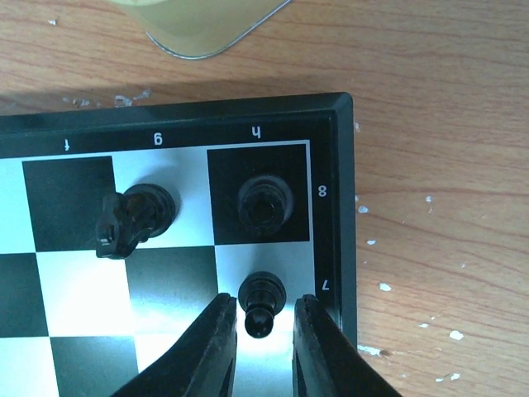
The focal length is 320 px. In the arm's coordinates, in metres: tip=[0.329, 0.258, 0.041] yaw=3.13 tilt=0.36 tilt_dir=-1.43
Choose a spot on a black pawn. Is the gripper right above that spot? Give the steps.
Black pawn: at (261, 291)
Going straight down, the gripper lands at: (269, 307)
Error right in the image ≈ -0.003 m
Error up in the image ≈ 0.003 m
Image right, in the arm's axes = (cos(yaw), sin(yaw)) = (cos(3.13), sin(3.13)) = (-1.000, 0.012)
Image up, in the arm's axes = (-sin(yaw), cos(yaw)) = (-0.012, -1.000)
Move = error right · image right + error up · image up = -0.003 · (-1.000, 0.012) + 0.003 · (-0.012, -1.000) = (0.003, -0.003) m
Goal = tip + move = (0.329, 0.258) + (0.003, -0.003) = (0.332, 0.255) m
Length of the move = √(0.003² + (-0.003)²) = 0.004 m
Lined up (within 0.02 m)? 0.004 < 0.02, so yes
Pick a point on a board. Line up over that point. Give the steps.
Board: at (87, 320)
Going straight down, the gripper lands at: (269, 307)
Error right in the image ≈ -0.066 m
Error up in the image ≈ -0.013 m
Image right, in the arm's axes = (cos(yaw), sin(yaw)) = (cos(3.13), sin(3.13)) = (-1.000, 0.012)
Image up, in the arm's axes = (-sin(yaw), cos(yaw)) = (-0.012, -1.000)
Move = error right · image right + error up · image up = -0.066 · (-1.000, 0.012) + (-0.013) · (-0.012, -1.000) = (0.066, 0.012) m
Goal = tip + move = (0.329, 0.258) + (0.066, 0.012) = (0.395, 0.270) m
Length of the move = √(0.066² + 0.012²) = 0.067 m
Lined up to begin with (within 0.02 m)? 0.067 ≥ 0.02, so no
